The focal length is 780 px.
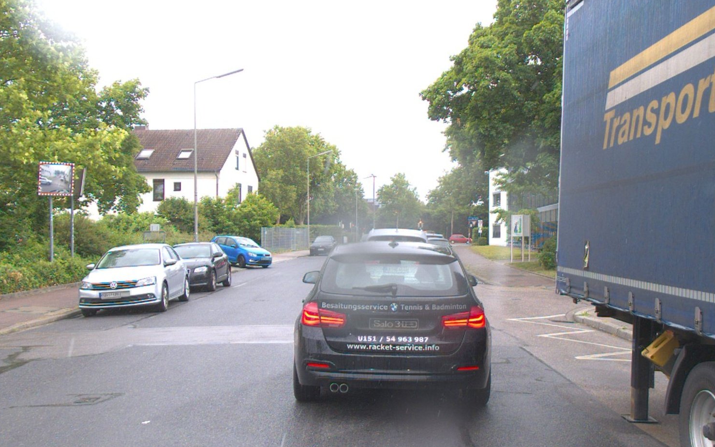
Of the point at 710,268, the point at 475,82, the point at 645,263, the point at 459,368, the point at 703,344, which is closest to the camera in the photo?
the point at 710,268

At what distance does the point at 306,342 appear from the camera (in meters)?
6.26

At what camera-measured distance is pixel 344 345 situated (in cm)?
618

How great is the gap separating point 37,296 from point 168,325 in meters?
7.34

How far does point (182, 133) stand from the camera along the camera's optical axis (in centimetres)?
6871

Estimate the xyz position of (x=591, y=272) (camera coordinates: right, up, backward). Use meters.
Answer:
(2.05, -0.41, -6.83)

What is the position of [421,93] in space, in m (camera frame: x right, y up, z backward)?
(2.80, 5.47, -34.55)

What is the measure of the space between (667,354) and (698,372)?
104 cm

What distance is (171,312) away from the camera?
53.4 feet

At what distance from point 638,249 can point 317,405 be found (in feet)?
8.84

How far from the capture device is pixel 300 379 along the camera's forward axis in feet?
21.2

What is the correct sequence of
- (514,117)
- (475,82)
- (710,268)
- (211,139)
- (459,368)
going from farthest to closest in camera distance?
1. (211,139)
2. (475,82)
3. (514,117)
4. (459,368)
5. (710,268)

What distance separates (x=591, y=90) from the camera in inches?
276

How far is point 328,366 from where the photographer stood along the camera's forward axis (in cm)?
624

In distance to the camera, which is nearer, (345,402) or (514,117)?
(345,402)

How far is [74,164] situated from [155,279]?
8.47m

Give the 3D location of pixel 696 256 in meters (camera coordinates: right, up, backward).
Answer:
(2.08, -0.19, -4.78)

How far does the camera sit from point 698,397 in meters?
4.90

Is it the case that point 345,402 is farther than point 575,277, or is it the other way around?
point 575,277

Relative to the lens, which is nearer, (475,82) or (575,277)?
(575,277)

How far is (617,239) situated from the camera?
6173 millimetres

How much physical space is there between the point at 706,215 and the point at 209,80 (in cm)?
3475

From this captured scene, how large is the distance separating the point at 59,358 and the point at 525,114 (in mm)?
26497
